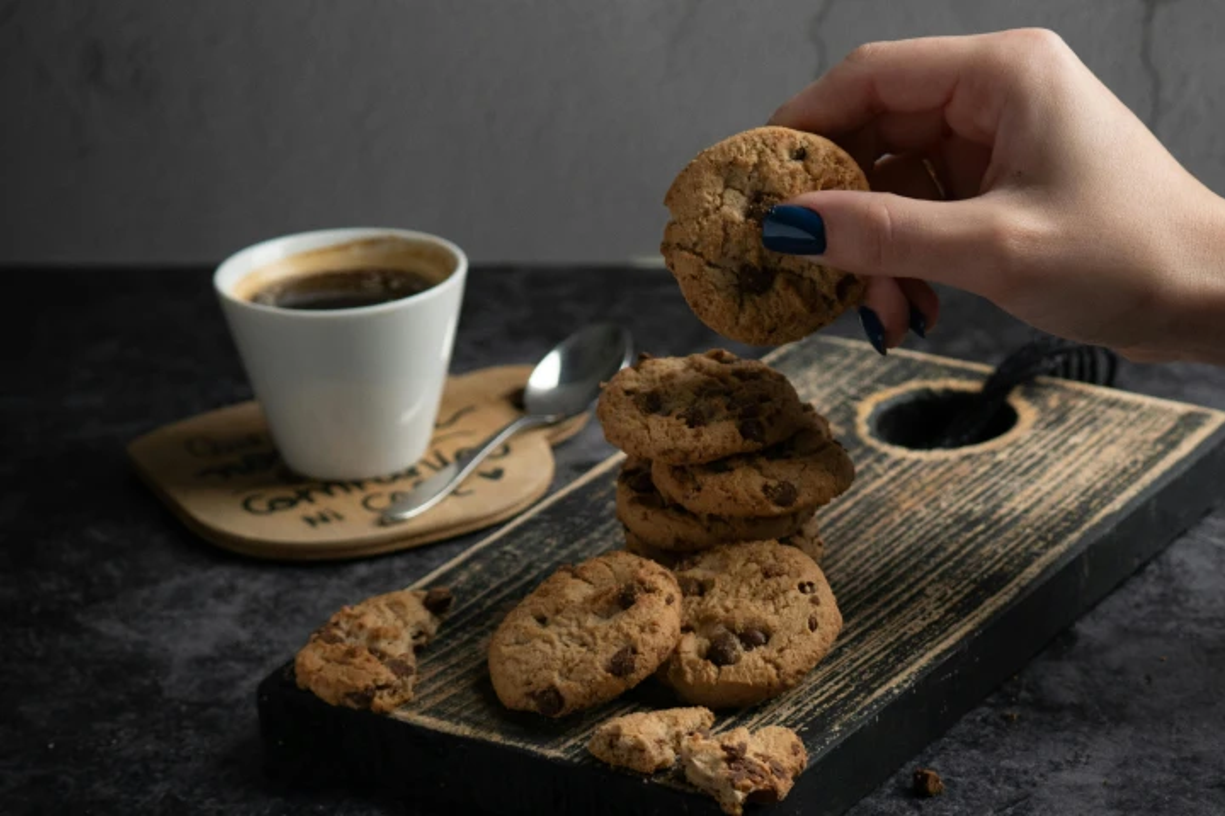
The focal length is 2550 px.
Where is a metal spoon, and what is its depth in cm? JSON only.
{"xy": [541, 407], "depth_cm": 84.7}
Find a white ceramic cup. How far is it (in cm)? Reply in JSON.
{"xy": [346, 354], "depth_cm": 78.5}
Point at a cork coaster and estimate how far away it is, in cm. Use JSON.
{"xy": [346, 512], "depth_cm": 78.7}
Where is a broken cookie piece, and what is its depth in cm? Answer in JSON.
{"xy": [371, 650], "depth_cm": 66.9}
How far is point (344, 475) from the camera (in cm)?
81.0
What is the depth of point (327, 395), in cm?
79.1
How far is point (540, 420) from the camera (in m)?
0.84
